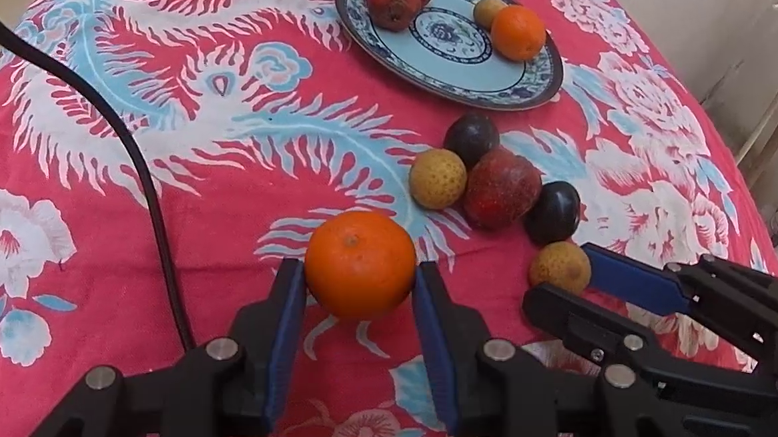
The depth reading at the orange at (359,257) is 11.1 cm.
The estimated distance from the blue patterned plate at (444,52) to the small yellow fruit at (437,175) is 10.4 cm.
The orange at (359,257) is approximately 3.2 cm in width.
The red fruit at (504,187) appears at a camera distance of 14.9 cm.
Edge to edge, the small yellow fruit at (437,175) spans 2.3 cm.
